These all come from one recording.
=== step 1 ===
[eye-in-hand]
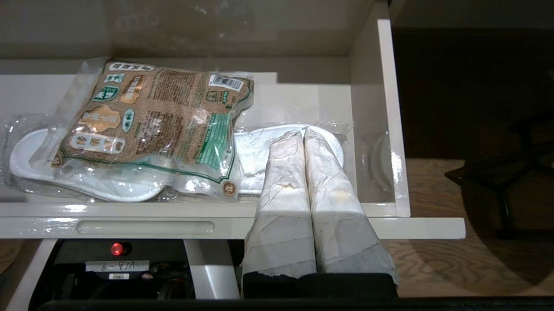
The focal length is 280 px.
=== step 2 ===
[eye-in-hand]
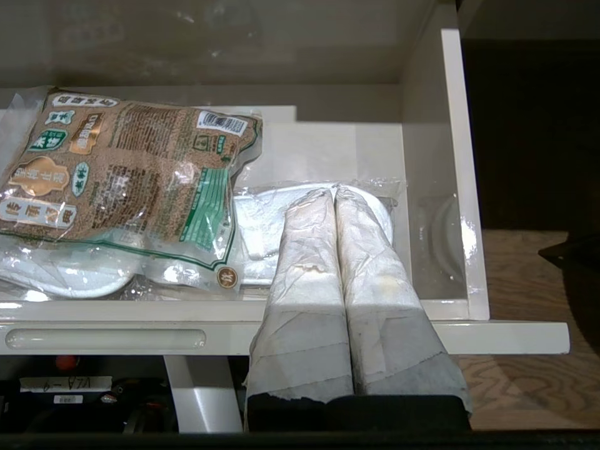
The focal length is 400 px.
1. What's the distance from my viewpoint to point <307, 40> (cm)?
Close to 41.9 centimeters.
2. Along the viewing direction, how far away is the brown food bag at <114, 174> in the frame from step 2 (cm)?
42.3 centimeters, roughly.
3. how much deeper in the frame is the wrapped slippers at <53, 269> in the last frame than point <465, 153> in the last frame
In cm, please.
7.6 centimeters behind.
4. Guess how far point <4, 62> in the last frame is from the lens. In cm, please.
Looks like 45.9 centimeters.
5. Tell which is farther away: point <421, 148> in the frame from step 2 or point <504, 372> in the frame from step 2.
point <504, 372> in the frame from step 2
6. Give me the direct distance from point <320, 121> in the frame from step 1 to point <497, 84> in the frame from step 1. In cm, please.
Around 82.0 centimeters, point to point.
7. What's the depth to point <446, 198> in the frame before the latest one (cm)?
Approximately 85.4 centimeters.
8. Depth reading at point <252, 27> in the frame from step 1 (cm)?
It's 42.4 centimeters away.
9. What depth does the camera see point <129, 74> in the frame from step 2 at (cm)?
48.4 centimeters from the camera.
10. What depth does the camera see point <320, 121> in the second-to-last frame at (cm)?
The depth is 48.3 centimeters.
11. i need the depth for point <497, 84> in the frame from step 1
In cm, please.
Estimated at 93.6 centimeters.
